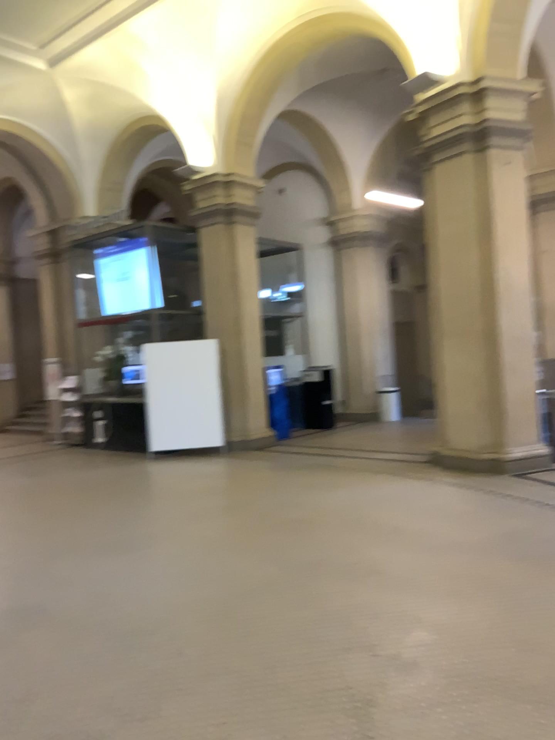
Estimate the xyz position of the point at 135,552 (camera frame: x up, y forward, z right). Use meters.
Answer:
(-1.53, 4.98, -1.13)

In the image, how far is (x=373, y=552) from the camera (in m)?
4.66

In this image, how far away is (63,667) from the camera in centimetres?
327

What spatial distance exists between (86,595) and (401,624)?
213cm

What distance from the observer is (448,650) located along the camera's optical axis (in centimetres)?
320

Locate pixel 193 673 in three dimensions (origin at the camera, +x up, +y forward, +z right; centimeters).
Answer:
(-157, 312, -42)

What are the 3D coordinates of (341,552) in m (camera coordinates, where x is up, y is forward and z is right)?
(-1.44, 4.68, 0.49)

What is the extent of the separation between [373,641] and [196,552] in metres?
1.93

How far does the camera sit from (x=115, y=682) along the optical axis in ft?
10.1

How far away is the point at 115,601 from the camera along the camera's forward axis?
13.4 feet

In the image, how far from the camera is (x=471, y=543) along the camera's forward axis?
478 cm

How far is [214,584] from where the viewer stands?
4.25 metres

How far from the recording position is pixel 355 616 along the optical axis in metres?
3.65

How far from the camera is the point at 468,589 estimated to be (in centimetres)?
395
